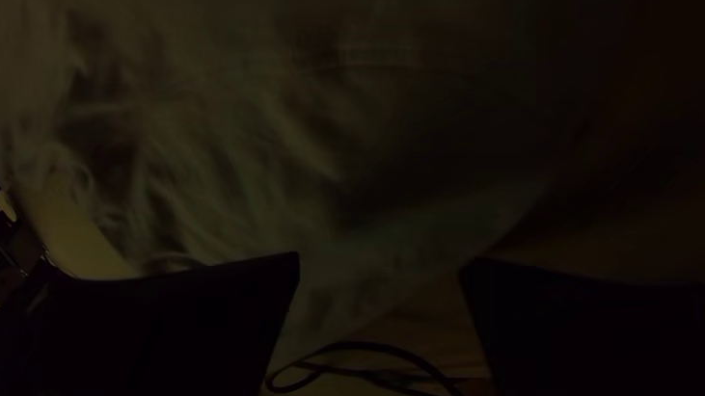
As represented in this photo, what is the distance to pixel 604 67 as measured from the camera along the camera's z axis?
5.8 centimetres

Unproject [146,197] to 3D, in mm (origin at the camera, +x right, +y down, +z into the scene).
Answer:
(-100, 1, 138)

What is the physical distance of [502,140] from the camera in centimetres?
7.9

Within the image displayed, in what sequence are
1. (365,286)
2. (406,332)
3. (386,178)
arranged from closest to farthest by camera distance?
(386,178), (365,286), (406,332)

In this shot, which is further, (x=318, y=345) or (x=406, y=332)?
(x=318, y=345)

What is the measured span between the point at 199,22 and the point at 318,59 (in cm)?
3.7

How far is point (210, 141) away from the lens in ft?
0.341

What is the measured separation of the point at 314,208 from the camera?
0.369 feet

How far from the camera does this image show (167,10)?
2.91 inches

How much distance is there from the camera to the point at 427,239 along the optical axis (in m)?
0.108

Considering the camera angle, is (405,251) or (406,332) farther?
(406,332)

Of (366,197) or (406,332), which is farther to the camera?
(406,332)

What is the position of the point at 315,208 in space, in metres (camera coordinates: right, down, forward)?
(-0.012, 0.004, 0.113)

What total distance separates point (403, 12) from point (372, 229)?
0.071 metres

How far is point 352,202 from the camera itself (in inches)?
4.20

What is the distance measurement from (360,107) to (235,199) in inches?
2.53

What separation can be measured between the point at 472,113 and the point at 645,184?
0.065 metres

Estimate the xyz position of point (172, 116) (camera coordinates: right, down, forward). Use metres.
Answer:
(-0.063, -0.027, 0.101)

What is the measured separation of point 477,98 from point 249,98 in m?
0.062

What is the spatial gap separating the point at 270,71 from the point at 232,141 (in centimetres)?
3.0

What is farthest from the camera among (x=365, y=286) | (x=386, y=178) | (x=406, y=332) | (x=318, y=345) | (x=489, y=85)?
(x=318, y=345)

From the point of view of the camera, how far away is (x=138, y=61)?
8.8cm

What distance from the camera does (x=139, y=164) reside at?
12.3cm
